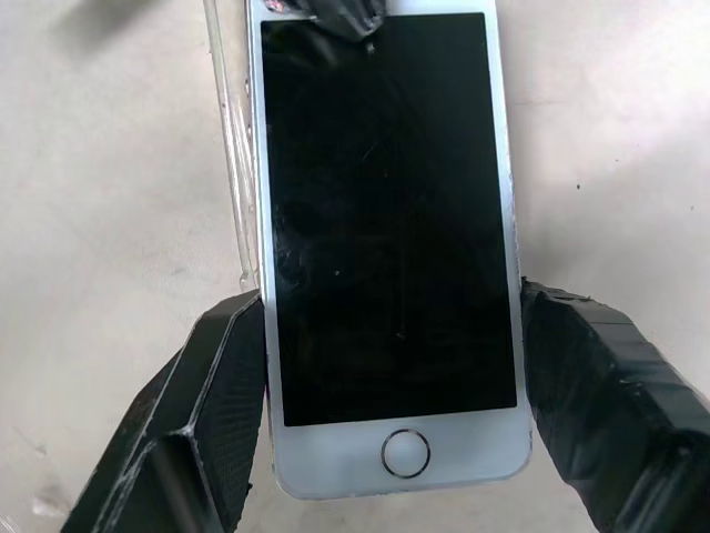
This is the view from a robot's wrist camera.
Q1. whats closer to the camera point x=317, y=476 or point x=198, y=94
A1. Point x=317, y=476 is in front.

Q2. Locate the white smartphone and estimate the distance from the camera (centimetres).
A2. x=387, y=221, 9 cm

